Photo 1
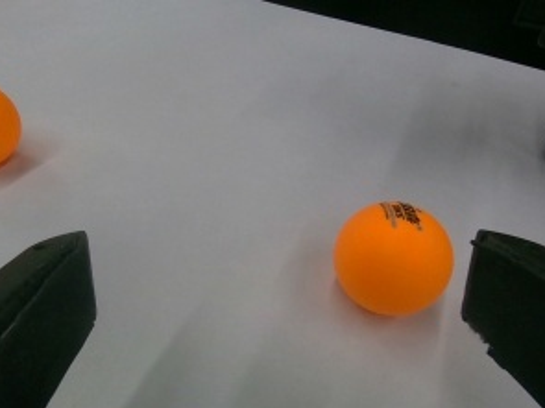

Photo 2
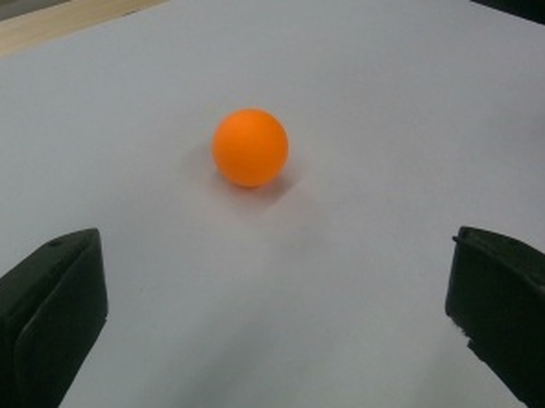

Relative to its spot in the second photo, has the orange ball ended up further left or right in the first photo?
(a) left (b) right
(b)
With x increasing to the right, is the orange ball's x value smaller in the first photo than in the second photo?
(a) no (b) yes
(a)
